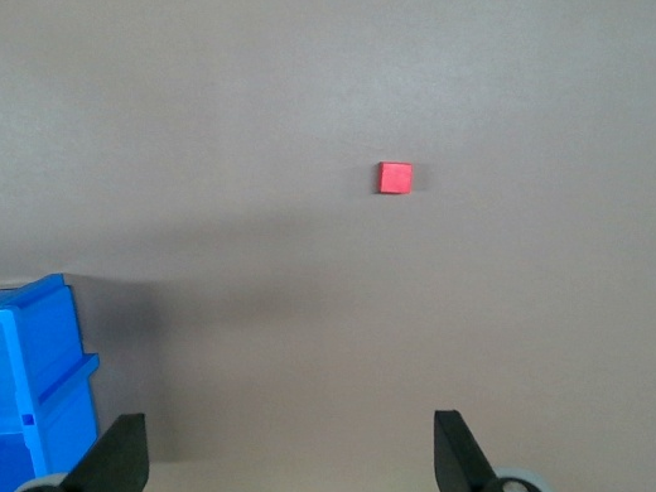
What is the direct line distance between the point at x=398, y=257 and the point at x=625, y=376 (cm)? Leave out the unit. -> 35.7
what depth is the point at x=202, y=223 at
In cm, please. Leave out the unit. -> 62.3
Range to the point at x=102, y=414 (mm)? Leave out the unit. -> 678
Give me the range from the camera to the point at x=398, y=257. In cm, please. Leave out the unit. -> 63.3
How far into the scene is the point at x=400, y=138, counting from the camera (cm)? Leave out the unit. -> 60.3
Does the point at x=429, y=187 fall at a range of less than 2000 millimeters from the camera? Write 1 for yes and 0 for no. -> 1
